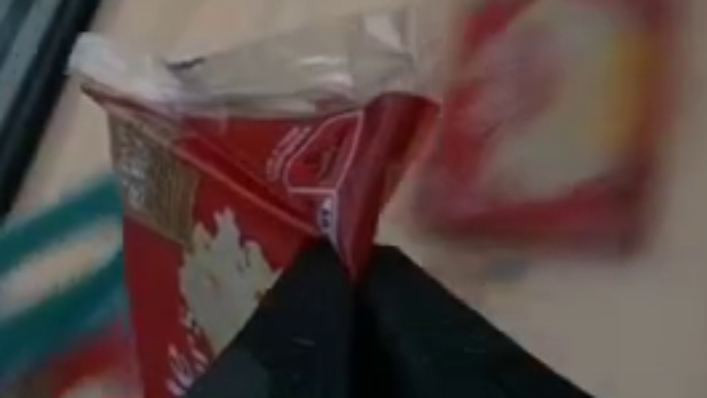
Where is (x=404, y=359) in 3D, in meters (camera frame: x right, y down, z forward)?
(0.004, 0.014, 0.077)

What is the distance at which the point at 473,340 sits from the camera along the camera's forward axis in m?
0.079

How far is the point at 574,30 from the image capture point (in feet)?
1.456

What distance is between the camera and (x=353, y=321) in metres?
0.086

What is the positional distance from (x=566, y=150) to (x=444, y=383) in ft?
1.156

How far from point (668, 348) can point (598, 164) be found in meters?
0.087

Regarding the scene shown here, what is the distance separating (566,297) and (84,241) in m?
0.205

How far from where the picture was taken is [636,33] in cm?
43.2

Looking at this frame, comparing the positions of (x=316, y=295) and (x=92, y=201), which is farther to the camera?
(x=92, y=201)

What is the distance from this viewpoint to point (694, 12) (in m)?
0.436

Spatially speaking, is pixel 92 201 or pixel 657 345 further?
pixel 657 345

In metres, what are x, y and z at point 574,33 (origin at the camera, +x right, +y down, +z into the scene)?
(0.111, -0.084, 0.443)

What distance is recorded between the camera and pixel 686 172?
1.296ft

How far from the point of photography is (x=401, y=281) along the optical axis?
0.094 metres

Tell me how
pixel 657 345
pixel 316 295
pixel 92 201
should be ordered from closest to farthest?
1. pixel 316 295
2. pixel 92 201
3. pixel 657 345

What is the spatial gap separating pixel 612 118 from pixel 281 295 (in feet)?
1.147

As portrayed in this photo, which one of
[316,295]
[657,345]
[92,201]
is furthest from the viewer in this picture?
[657,345]

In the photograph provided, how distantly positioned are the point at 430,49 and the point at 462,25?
0.022m

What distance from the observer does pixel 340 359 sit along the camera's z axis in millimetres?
75

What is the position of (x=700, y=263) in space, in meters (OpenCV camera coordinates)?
(0.142, 0.026, 0.372)

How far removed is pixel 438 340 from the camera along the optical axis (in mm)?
79

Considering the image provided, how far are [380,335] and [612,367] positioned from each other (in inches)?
11.76
